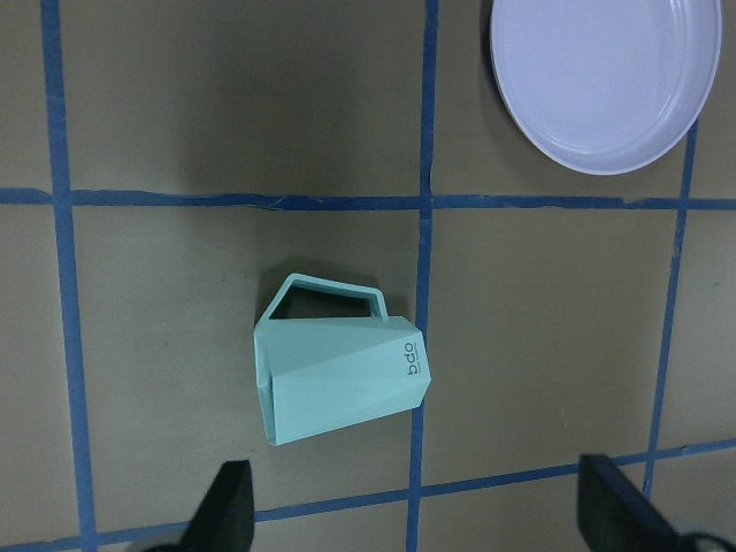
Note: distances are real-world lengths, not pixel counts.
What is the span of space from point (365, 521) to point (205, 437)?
149 millimetres

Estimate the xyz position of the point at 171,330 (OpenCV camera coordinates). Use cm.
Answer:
(-13.5, 3.6, 36.1)

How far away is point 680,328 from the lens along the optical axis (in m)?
0.493

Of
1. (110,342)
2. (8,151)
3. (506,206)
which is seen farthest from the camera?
(506,206)

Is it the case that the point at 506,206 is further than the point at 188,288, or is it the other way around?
the point at 506,206

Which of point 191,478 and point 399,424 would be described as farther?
point 399,424

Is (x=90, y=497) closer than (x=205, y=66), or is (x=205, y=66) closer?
(x=205, y=66)

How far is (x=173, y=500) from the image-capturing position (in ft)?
1.253

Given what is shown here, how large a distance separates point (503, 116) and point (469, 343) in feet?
0.584

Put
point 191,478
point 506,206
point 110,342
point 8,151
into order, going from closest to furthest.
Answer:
point 8,151 < point 110,342 < point 191,478 < point 506,206

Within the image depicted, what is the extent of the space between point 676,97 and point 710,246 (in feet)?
0.473

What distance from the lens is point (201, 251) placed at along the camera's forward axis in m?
0.358

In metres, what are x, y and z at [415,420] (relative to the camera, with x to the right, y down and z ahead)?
(0.036, 0.114, 0.429)

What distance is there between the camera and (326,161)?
0.372 metres

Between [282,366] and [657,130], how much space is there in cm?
34.9

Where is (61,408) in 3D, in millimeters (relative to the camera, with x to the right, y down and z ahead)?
(-203, 86, 350)

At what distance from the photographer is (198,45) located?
0.335 m

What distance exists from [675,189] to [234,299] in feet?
1.255

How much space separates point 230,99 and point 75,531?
12.32 inches

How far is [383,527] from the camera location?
437 mm

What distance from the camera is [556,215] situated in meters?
0.433

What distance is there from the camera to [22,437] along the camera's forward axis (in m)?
0.346

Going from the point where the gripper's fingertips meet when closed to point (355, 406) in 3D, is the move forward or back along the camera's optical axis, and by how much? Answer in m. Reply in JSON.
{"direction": "forward", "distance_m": 0.174}

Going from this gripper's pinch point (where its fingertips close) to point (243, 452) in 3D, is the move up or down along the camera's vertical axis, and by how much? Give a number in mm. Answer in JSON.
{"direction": "down", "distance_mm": 70}

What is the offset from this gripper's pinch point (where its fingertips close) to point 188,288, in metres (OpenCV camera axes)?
(-0.136, -0.051, 0.199)

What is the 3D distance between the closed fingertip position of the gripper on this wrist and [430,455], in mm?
294

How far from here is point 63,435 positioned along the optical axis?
13.89 inches
